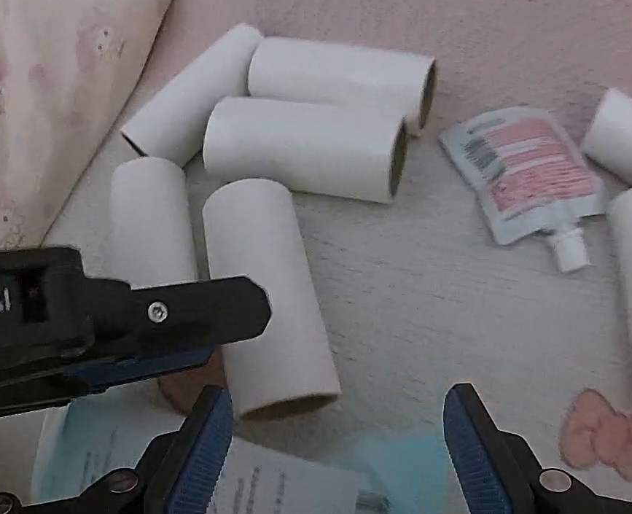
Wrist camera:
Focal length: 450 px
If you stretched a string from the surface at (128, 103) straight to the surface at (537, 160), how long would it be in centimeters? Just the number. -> 26.1
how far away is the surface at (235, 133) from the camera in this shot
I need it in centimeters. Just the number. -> 20.9
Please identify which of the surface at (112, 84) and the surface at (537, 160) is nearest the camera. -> surface at (537, 160)
